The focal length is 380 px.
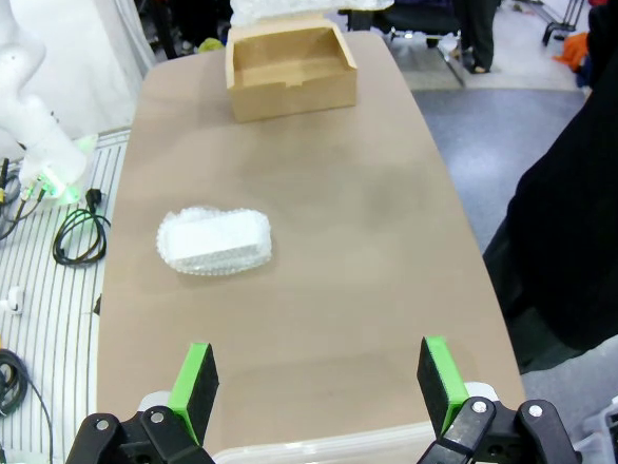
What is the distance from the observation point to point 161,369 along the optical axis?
1.592 feet

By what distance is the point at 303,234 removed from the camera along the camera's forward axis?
586mm

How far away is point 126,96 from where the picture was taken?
1.820 metres

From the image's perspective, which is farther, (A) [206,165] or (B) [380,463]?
(A) [206,165]

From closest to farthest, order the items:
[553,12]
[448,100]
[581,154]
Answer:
1. [581,154]
2. [448,100]
3. [553,12]

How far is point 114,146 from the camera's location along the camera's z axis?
92.9 centimetres

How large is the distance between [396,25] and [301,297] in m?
1.954

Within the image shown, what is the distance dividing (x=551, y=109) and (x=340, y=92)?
209.4cm

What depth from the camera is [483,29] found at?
2014 millimetres

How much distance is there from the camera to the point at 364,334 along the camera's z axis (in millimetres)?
498

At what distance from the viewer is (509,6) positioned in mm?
2848

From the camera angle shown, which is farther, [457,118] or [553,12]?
[553,12]

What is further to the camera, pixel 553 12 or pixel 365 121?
pixel 553 12

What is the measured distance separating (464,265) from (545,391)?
1.149 meters

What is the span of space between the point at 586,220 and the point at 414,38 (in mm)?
2459

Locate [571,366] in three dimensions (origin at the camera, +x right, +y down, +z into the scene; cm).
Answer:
(109.2, 55.3, 126.8)

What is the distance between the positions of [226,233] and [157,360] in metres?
0.206

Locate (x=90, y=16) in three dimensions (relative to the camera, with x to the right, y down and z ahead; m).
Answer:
(-1.014, -1.007, 1.380)

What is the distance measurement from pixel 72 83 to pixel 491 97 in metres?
2.409

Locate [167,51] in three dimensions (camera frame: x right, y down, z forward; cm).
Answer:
(-87.1, -111.5, 207.9)

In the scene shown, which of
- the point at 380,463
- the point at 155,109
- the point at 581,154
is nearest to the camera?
the point at 380,463

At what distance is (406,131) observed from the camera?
0.694m

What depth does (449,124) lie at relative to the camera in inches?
77.61
